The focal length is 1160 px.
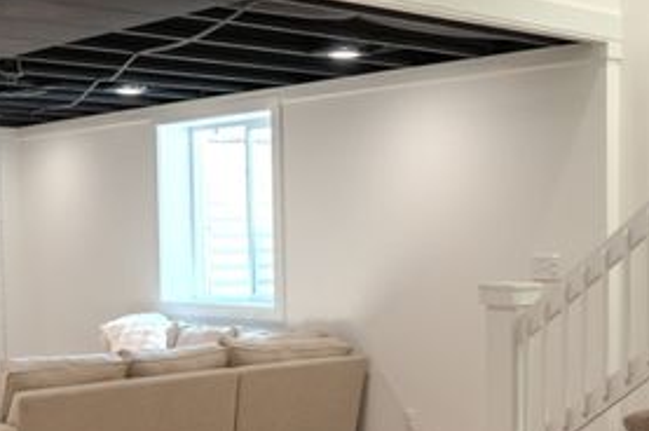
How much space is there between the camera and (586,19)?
17.6 ft

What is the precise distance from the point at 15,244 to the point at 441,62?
4720mm

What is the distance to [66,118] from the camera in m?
9.08

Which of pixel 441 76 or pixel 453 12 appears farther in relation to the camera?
pixel 441 76

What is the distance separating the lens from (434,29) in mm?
5231

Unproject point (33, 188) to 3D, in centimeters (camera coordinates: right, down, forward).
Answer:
(-233, -21, 953)

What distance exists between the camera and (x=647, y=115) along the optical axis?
556 centimetres

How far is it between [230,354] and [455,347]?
120cm

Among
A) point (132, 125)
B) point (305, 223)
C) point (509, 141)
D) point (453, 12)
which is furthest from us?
point (132, 125)

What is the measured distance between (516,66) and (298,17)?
1.46m

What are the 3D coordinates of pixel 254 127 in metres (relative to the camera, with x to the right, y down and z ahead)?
(-0.46, -0.58, 7.78)

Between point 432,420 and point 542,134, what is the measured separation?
1.68 metres

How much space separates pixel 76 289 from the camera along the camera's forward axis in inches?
360

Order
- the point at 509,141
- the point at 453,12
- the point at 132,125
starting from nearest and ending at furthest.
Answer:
the point at 453,12
the point at 509,141
the point at 132,125

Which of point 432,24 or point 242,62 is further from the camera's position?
point 242,62

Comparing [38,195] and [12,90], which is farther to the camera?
[38,195]

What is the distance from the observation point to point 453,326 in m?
6.21

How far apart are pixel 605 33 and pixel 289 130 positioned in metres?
2.30

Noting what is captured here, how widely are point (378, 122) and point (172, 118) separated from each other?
202cm

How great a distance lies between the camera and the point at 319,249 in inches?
274

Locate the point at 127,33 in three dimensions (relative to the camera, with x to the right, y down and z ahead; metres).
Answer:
(-0.88, -0.81, 5.34)

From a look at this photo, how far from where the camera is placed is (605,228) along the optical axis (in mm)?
5503

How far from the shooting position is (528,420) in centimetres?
454
